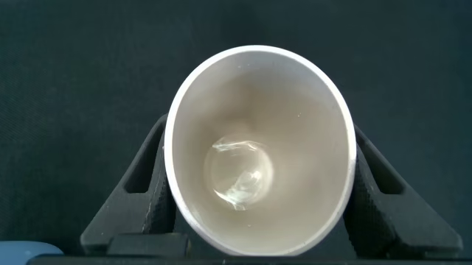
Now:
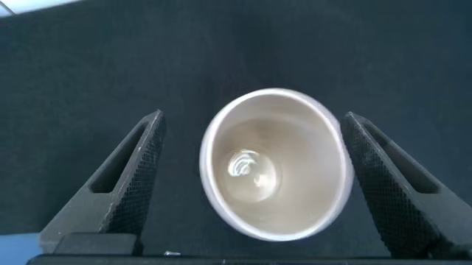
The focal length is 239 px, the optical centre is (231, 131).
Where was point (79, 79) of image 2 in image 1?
[46, 73]
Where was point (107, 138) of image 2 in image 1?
[77, 134]
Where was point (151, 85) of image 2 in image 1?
[124, 77]
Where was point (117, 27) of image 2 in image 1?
[87, 17]
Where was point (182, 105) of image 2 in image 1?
[157, 98]
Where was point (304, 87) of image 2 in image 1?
hidden
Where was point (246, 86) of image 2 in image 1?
hidden
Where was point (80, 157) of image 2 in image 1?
[47, 155]
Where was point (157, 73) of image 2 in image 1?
[130, 65]
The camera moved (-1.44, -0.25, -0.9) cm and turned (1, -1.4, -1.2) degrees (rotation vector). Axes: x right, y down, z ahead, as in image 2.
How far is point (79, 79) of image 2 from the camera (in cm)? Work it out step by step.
Same point in image 1: (46, 73)
Lens distortion: small
Without the rotation = (46, 73) rotated by (-1, 1.4, 1.2) degrees = (57, 75)
Parallax in x = 57 - 79 = -22 px
Pixels from centre = 57 - 231 = -174 px
Depth = (focal length · move right - pixels from centre · move ahead) / parallax = (239 · (-1.44) - (-174) · (-0.9)) / (-22) = (-344.16 - 156.6) / (-22) = -500.76 / (-22) = 22.8 cm
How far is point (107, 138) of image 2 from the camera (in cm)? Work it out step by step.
Same point in image 1: (77, 134)
Lens distortion: small
Without the rotation = (77, 134) rotated by (-1, 1.4, 1.2) degrees = (85, 135)
Parallax in x = 85 - 107 = -22 px
Pixels from centre = 85 - 231 = -146 px
Depth = (focal length · move right - pixels from centre · move ahead) / parallax = (239 · (-1.44) - (-146) · (-0.9)) / (-22) = (-344.16 - 131.4) / (-22) = -475.56 / (-22) = 21.6 cm
